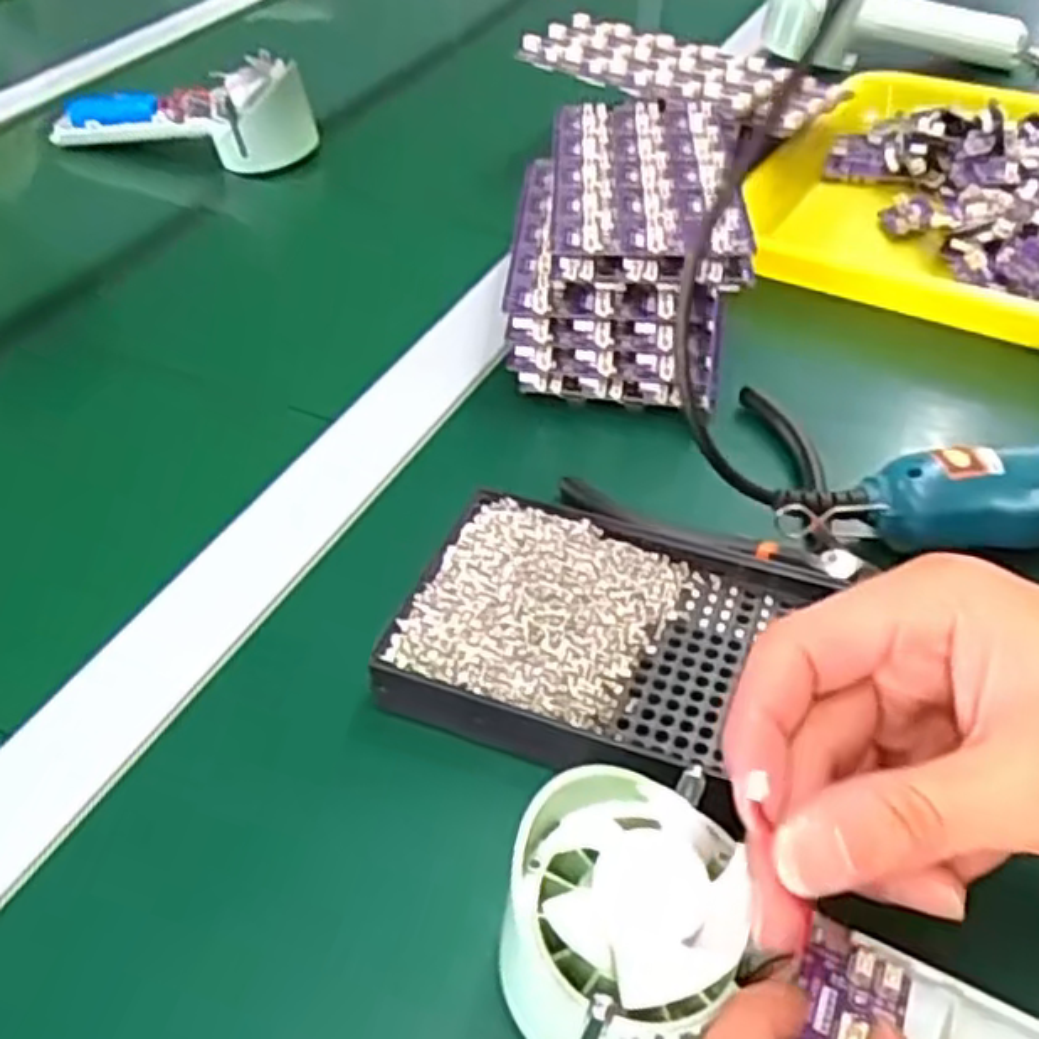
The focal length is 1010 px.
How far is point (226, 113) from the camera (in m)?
0.619
